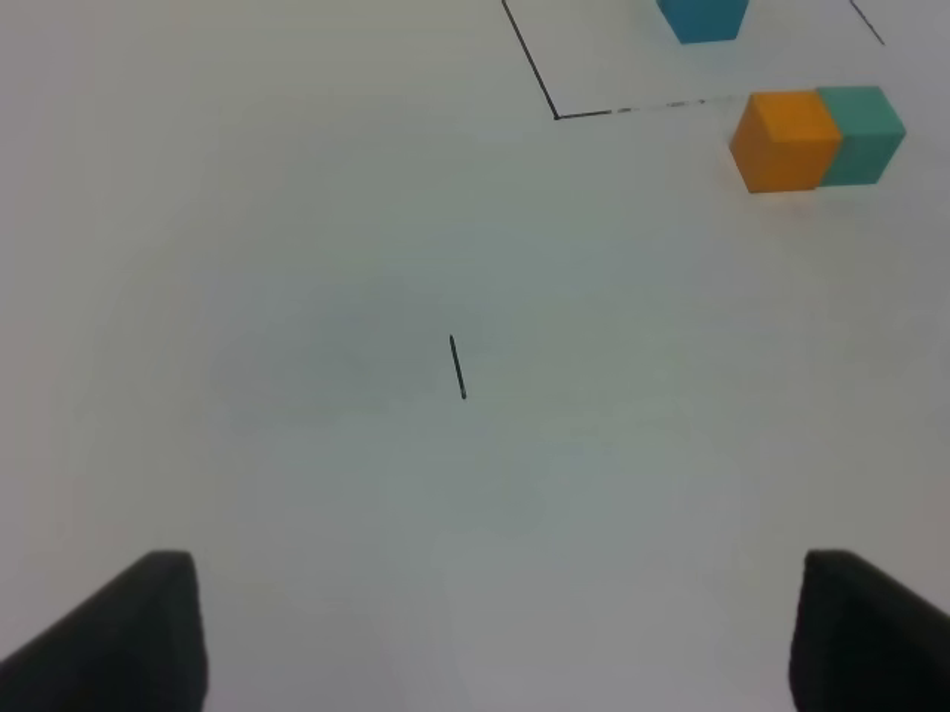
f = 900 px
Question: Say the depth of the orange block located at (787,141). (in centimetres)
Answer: about 49.4 centimetres

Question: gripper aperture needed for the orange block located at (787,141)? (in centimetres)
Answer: about 6.2 centimetres

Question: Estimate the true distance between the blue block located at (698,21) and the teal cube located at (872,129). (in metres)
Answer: about 0.142 metres

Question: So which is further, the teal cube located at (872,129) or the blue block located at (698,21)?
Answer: the blue block

